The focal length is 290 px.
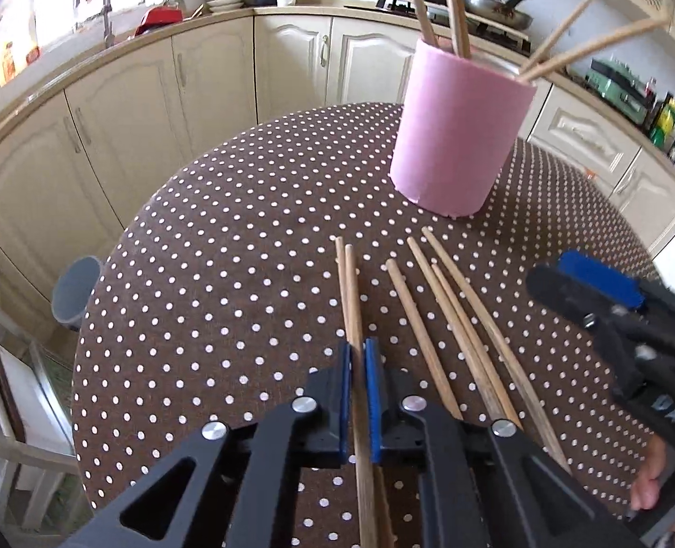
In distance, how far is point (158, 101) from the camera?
2.423 feet

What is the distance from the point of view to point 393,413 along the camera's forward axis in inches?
2.98

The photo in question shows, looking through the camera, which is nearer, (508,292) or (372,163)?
(508,292)

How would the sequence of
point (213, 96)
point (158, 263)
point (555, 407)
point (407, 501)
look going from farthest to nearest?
point (213, 96)
point (158, 263)
point (555, 407)
point (407, 501)

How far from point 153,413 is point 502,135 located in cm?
23.6

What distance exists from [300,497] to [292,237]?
0.460 feet

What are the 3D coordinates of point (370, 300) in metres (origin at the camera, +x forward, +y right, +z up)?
(0.153, 0.018, -0.014)

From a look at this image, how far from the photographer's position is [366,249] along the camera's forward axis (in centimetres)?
17.2

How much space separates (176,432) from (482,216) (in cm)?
23.9

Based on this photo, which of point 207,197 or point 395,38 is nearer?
point 207,197

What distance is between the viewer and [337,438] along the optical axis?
0.067 metres

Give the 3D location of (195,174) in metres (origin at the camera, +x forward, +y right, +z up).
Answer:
(0.205, -0.115, 0.080)

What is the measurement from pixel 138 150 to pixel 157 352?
101.7cm

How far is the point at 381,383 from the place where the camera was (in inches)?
3.51

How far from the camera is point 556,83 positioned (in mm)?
548

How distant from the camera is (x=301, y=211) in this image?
0.610 feet

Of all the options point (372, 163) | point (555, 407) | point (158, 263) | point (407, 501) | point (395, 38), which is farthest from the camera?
point (395, 38)

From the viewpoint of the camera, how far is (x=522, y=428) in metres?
0.111

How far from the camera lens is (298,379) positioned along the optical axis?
12.6cm

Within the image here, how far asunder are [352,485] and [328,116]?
0.997 feet

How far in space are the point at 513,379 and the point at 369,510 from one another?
3.94 inches

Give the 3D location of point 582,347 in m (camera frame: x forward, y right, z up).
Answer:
(0.138, 0.163, -0.050)

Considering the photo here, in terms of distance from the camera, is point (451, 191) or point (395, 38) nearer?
point (451, 191)
